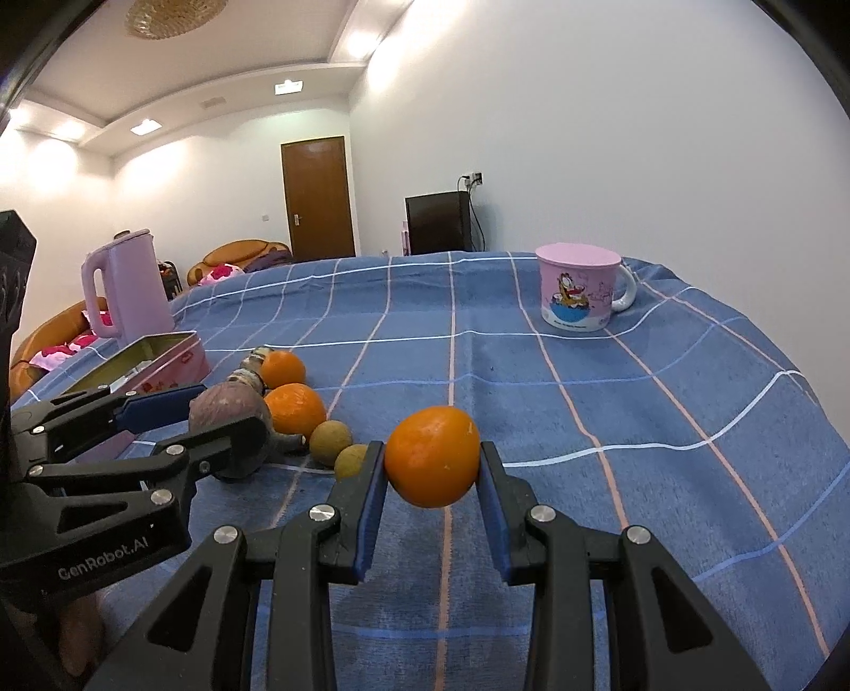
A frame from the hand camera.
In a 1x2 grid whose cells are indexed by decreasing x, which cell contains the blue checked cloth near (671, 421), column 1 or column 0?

column 0

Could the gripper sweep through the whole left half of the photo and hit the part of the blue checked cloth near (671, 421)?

no

